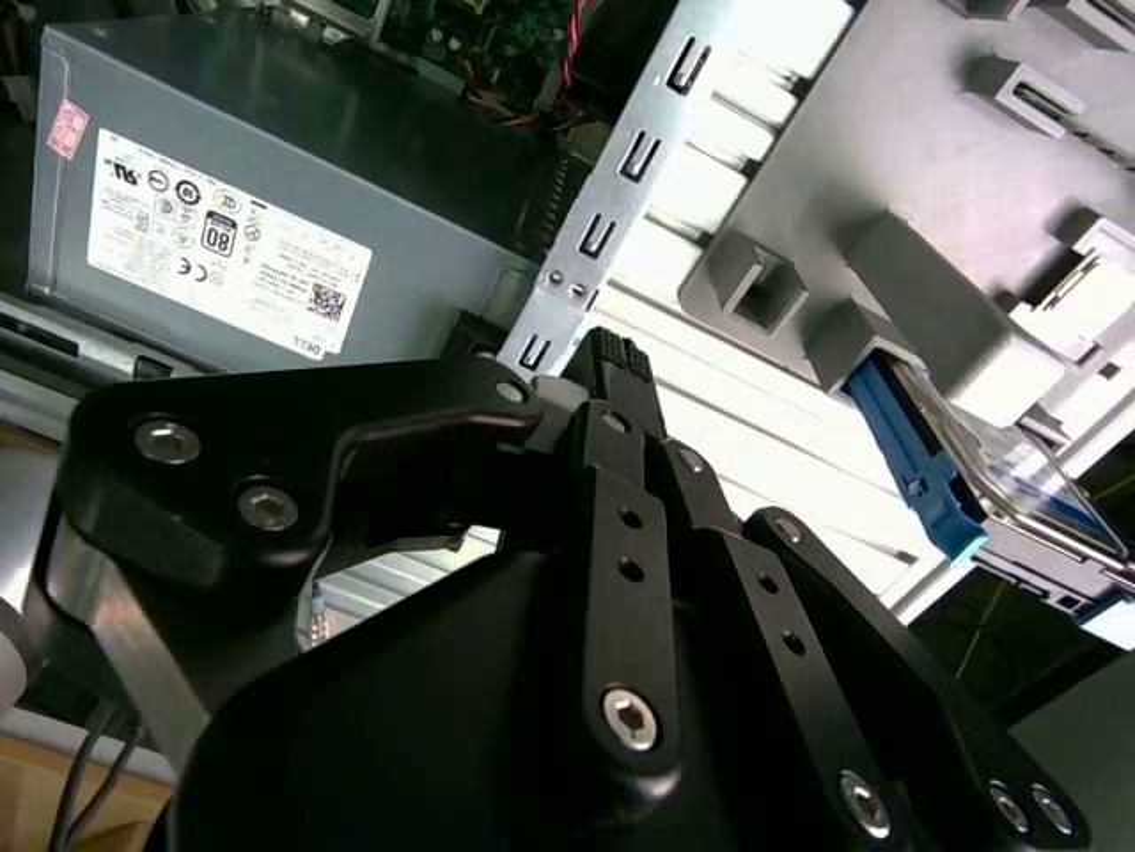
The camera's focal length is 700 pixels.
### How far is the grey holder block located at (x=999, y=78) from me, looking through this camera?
28.5 cm

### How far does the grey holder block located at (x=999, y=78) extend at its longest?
4.1 cm

